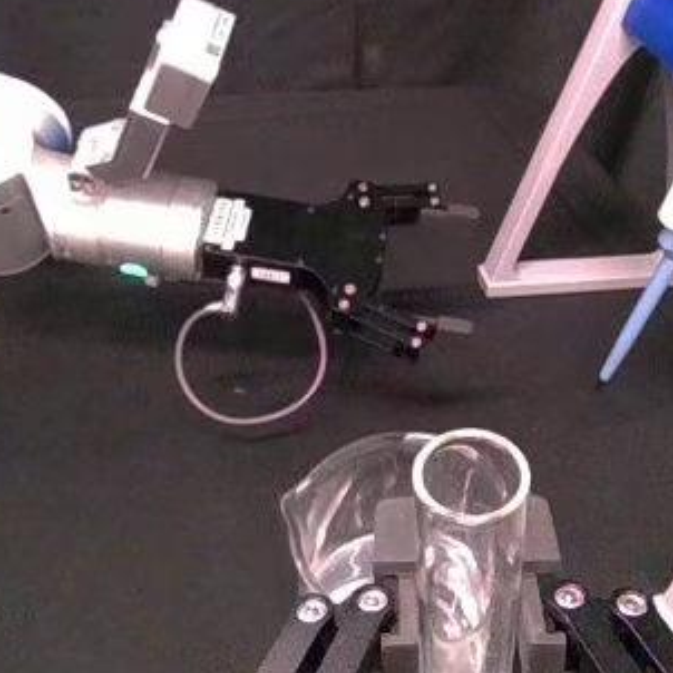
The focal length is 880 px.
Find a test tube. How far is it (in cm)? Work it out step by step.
Position in the image: (469, 473)
Endpoints: (417, 566), (520, 566)
Apparent span = 520 - 417 = 103 px
True span ~ 1.6 cm
Depth = focal length * true span / apparent span = 880 * 1.6 / 103 = 13.7 cm
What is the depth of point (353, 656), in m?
0.127
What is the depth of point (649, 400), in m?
0.571
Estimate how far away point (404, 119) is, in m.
0.858
